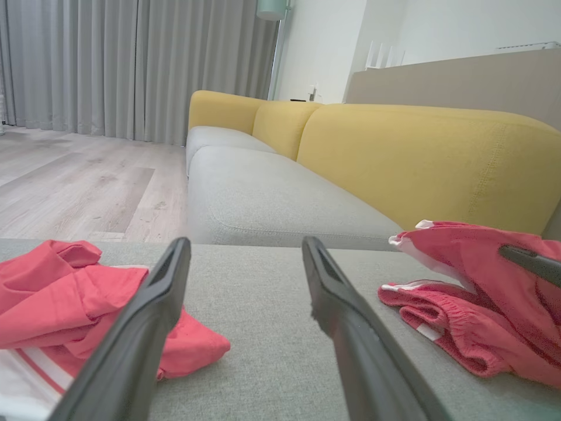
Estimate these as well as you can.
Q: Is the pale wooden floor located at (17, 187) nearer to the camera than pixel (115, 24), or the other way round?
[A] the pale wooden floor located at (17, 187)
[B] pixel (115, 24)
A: [A]
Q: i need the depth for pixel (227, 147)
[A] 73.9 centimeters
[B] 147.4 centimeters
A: [B]
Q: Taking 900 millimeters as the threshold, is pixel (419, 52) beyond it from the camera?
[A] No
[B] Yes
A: [B]
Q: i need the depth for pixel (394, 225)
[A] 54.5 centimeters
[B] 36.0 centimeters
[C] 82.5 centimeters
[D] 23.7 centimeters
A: [C]
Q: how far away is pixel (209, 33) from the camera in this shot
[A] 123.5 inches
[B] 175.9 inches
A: [A]
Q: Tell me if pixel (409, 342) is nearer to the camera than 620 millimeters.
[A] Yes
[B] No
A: [A]
